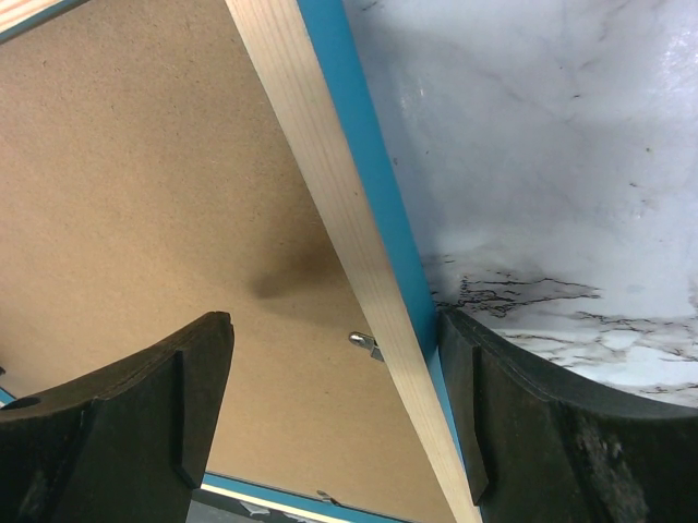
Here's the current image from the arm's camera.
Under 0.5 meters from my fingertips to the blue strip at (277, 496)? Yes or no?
Yes.
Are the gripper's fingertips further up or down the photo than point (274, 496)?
Up.
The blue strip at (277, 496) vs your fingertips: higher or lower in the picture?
Lower.
